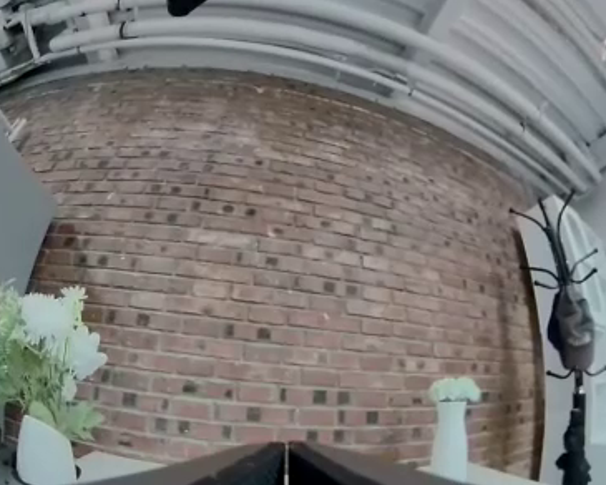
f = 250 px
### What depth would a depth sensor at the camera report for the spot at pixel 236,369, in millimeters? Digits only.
619

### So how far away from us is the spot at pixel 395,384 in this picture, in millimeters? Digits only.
701

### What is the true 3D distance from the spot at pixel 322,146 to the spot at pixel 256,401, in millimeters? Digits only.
1043

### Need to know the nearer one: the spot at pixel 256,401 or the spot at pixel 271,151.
spot at pixel 256,401

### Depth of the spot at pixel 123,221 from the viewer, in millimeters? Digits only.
757

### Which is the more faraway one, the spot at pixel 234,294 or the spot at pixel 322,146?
spot at pixel 322,146

